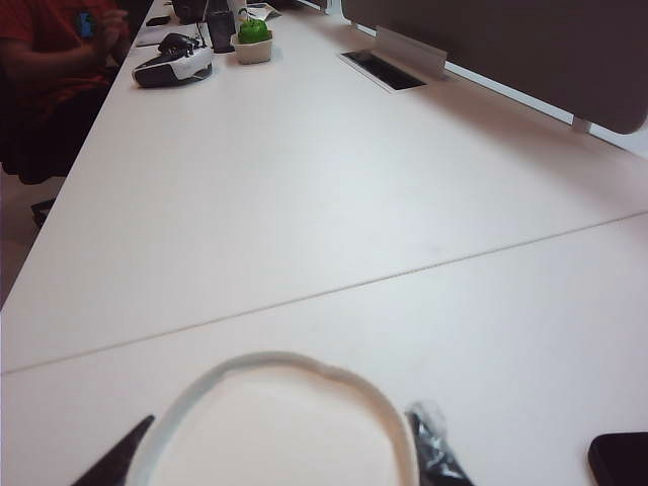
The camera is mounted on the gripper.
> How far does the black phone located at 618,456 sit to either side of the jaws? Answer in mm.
163 mm right
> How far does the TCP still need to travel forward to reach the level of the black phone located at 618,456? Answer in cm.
9.3 cm
